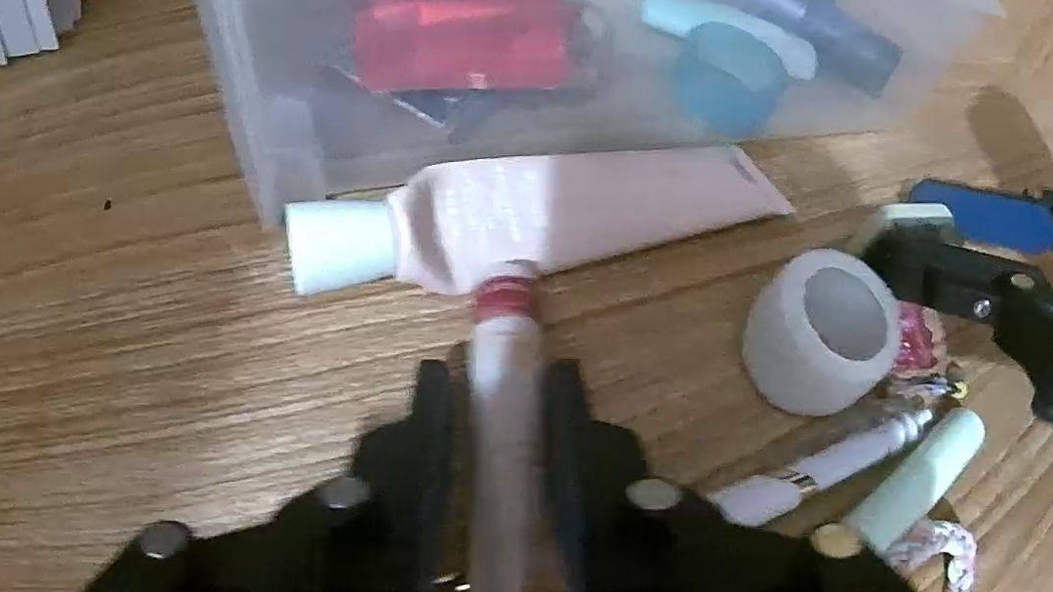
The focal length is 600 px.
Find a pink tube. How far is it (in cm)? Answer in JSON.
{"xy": [461, 220], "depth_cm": 14.4}
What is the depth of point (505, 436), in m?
0.109
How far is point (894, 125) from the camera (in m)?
0.215
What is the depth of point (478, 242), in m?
0.143
